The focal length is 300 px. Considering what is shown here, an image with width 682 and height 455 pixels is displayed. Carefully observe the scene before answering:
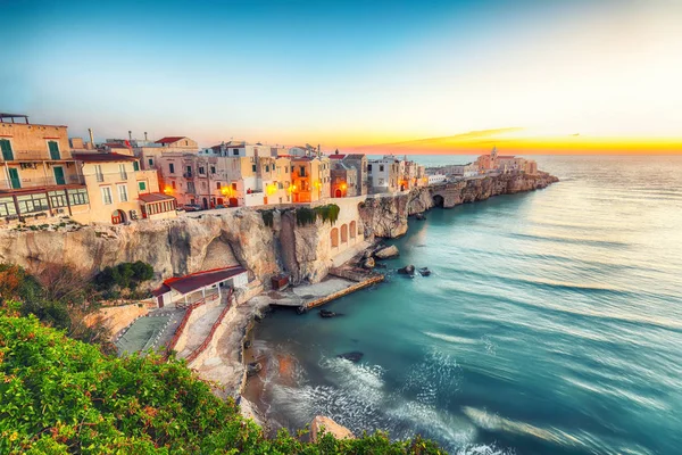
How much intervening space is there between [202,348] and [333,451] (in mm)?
14776

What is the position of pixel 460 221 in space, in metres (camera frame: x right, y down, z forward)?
(27.65, -1.44, 69.94)

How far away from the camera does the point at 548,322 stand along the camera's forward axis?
2852 cm

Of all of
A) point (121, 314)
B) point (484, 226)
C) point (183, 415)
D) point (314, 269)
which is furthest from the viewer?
point (484, 226)

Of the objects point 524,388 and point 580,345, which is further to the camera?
point 580,345

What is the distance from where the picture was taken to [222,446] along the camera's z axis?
949cm

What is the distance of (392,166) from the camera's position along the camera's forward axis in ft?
216

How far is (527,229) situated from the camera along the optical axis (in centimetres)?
5959

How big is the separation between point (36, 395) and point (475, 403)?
22025mm

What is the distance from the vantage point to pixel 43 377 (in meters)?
9.03

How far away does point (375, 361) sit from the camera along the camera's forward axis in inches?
952

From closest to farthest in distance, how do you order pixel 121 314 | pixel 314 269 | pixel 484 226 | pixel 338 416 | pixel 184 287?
pixel 338 416, pixel 121 314, pixel 184 287, pixel 314 269, pixel 484 226

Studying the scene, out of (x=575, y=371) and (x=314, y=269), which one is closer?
(x=575, y=371)

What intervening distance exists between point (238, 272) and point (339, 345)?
1349 centimetres

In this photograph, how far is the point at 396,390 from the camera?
21109 mm

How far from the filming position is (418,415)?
19.0 m

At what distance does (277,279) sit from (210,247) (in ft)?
26.6

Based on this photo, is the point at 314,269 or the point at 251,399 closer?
the point at 251,399

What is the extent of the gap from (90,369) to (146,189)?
26121 mm

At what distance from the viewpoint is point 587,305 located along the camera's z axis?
1227 inches

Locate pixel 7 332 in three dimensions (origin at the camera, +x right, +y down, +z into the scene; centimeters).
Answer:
(-1180, 372, 1073)

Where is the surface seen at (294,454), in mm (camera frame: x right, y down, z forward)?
(-1505, 7413, 9914)

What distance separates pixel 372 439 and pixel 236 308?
73.9 ft
